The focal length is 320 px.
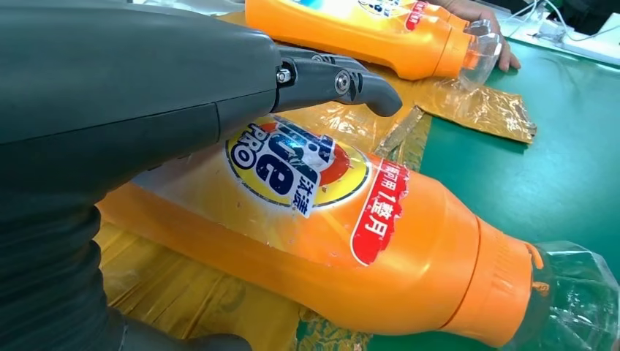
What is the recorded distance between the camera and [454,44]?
35.4 cm
